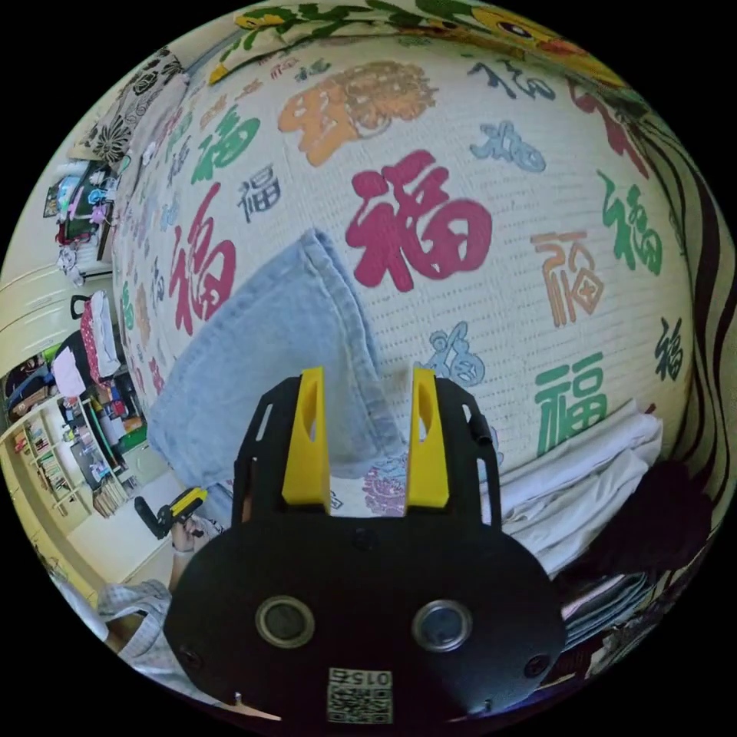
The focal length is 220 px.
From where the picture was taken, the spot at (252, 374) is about 26 centimeters away.
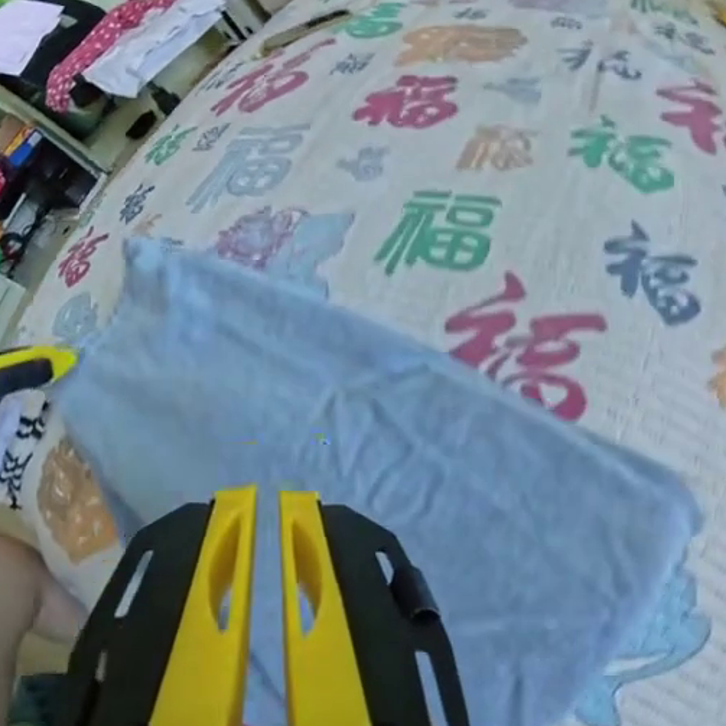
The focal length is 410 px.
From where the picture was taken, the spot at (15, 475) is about 40 centimeters away.
